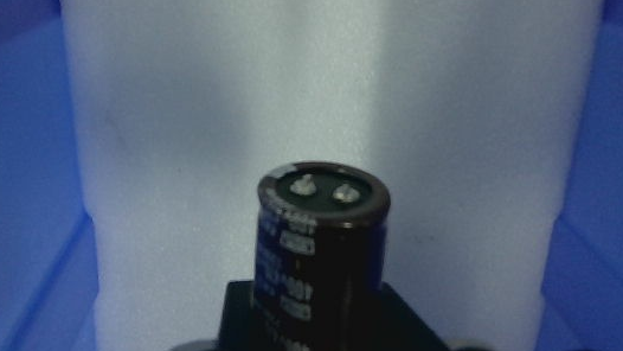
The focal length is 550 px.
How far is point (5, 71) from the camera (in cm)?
16.2
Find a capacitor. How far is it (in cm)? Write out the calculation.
Location: (321, 222)
Opposite edges: (254, 275), (380, 282)
Span in the image = sqrt((380 - 254)**2 + (282 - 275)**2) = 126 px
Actual span ~ 2.9 cm
Depth = focal length * actual span / span in the image = 550 * 2.9 / 126 = 12.7 cm
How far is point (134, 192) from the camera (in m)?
0.223
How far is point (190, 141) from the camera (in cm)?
21.6
